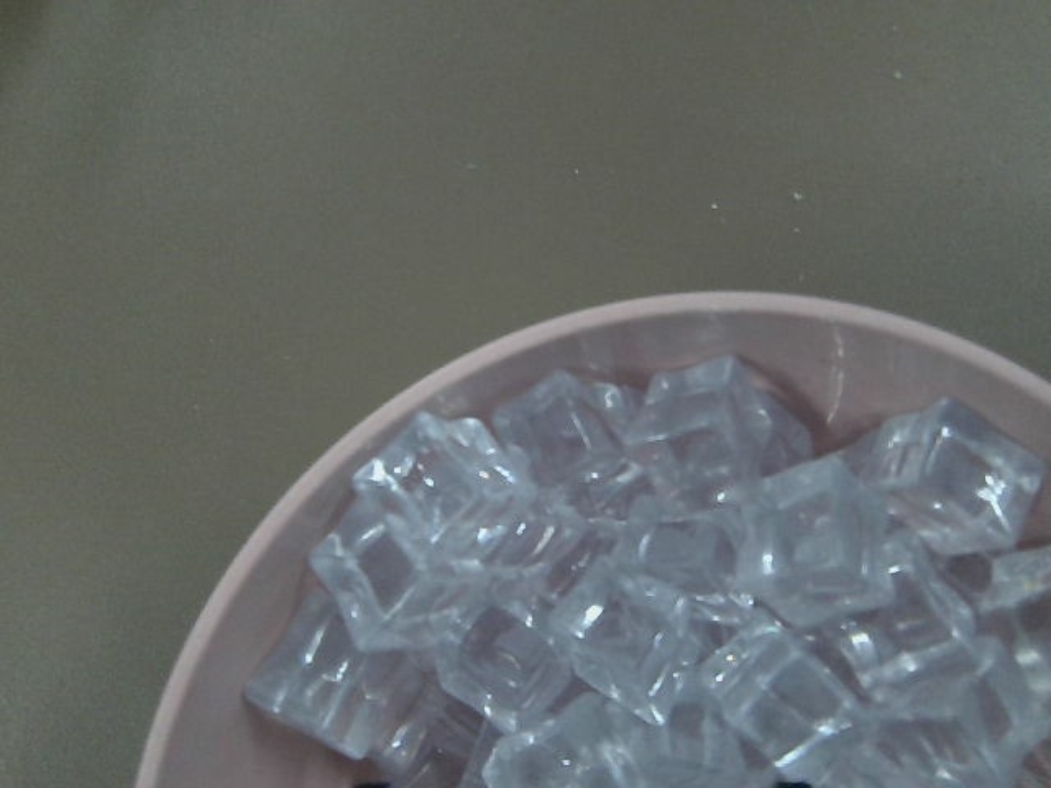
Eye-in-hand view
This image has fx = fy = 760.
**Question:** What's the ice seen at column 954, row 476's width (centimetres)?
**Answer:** 3.2 centimetres

